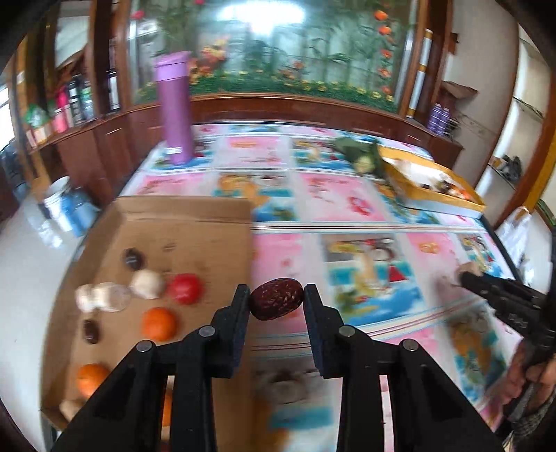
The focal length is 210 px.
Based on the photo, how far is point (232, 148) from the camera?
0.427 metres

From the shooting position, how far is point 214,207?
25.4 cm

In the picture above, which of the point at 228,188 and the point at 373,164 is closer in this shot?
the point at 228,188

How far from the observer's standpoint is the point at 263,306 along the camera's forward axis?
108 mm

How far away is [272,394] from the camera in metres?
0.143

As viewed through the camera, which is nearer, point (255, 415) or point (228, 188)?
point (255, 415)

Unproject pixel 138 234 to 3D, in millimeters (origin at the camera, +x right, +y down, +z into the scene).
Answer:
(-183, 0, 240)

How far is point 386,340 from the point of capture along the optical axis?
180 mm

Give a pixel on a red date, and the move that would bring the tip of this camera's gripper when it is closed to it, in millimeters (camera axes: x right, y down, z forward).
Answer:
(276, 301), offset (0, 1, -22)

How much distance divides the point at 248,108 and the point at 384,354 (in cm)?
125.6

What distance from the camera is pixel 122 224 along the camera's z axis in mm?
249

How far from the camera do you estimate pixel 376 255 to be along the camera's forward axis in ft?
0.844

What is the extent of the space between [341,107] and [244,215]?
46.37 inches

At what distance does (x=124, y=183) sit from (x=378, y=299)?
0.445 meters

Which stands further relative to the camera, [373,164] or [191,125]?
[373,164]

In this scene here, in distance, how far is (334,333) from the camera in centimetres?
7.7

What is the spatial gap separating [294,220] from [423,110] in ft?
5.401

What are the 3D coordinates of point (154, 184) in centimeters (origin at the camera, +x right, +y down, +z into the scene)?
(-21.8, -8.9, 32.8)
